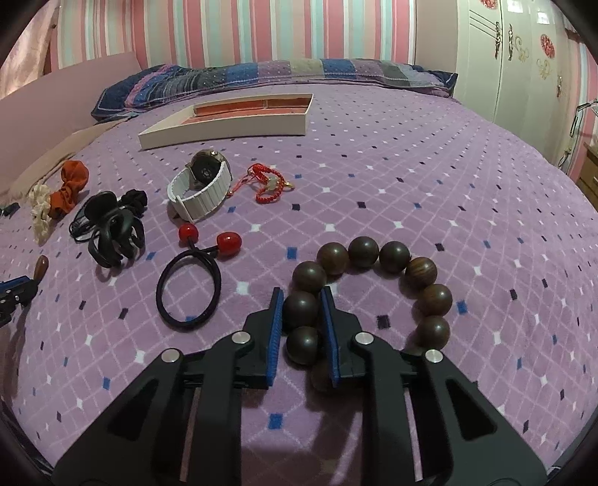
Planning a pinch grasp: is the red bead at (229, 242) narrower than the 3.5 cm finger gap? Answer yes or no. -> Yes
